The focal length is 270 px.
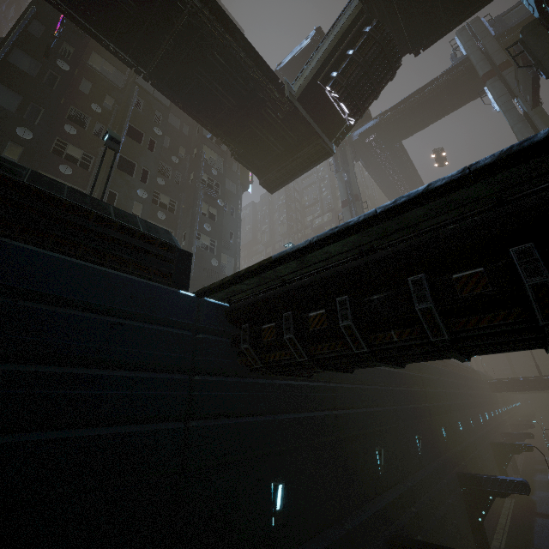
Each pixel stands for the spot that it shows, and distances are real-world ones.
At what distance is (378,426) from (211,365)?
9.24 metres

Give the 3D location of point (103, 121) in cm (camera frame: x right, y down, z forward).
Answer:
(-1197, -1071, 1920)

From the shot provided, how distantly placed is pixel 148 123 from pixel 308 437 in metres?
22.6

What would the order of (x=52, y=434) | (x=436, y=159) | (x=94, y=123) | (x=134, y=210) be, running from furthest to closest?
1. (x=436, y=159)
2. (x=94, y=123)
3. (x=134, y=210)
4. (x=52, y=434)

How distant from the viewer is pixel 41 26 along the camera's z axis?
1648 cm

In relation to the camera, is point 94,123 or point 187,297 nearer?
point 187,297

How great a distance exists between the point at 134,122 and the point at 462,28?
3505cm

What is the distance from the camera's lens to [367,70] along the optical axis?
15781 mm

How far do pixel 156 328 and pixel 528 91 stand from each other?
31124 mm

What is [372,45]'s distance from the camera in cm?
1544

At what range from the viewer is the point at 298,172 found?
69.9 ft

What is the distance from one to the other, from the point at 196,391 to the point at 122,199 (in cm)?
1503

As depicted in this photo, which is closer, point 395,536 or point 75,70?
point 395,536

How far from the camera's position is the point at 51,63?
1606cm

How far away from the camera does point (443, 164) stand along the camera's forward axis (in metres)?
48.1

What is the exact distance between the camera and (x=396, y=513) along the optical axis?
35.6ft

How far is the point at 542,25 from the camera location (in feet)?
45.0

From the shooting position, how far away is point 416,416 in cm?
1580

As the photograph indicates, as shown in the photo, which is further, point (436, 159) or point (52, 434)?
point (436, 159)

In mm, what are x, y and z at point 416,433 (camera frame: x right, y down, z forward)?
(8049, 9021, 15562)

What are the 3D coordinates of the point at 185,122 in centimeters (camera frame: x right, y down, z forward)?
(-833, -1428, 2575)

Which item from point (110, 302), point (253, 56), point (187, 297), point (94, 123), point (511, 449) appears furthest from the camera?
point (511, 449)

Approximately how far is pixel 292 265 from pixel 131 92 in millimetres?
22008
